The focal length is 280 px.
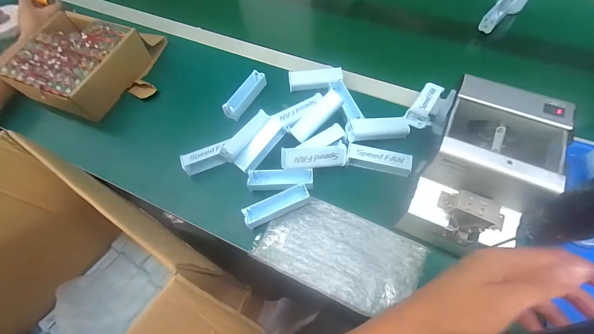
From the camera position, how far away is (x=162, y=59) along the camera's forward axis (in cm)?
60.6

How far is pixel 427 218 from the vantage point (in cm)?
34.8

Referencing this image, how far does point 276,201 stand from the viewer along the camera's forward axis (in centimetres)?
43.9

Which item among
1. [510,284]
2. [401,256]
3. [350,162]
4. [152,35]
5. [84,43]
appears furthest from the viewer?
[152,35]

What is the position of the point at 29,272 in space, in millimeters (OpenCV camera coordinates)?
(-639, 253, 673)

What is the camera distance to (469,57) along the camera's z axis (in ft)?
2.059

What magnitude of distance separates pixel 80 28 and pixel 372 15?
0.943 meters

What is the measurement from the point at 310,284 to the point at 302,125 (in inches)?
9.85

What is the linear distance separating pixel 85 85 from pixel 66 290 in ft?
1.521

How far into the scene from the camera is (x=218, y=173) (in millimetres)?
494

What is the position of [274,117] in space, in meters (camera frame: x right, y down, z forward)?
(-0.038, -0.084, 0.476)

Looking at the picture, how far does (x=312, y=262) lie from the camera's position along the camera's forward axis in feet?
1.330

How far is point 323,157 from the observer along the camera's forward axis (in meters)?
0.437

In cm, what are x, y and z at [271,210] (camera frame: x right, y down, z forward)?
(-4.0, 6.7, 43.6)

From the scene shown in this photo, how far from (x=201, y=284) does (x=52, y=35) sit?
54.4 centimetres

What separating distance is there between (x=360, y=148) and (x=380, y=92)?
154 millimetres

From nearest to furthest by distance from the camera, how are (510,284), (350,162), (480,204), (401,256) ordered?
(510,284), (480,204), (401,256), (350,162)

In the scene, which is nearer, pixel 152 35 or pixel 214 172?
pixel 214 172

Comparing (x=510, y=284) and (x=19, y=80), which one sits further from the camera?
(x=19, y=80)

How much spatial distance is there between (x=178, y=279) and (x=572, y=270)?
0.354 meters

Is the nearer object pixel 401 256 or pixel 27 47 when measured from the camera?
pixel 401 256

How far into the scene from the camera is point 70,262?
768mm

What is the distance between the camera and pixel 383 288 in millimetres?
383
